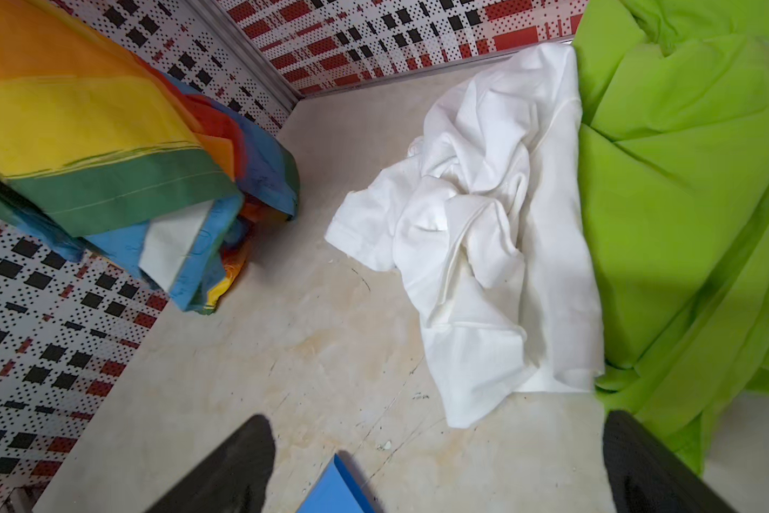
left-right and up-down from the tool axis to the green cloth near (729, 152) (cm) ... right: 14.8, up: 3.8
the white cloth near (466, 215) distance (gripper tips) (cm) ... 16.4
camera-to-green cloth near (729, 152) distance (cm) ... 18.3
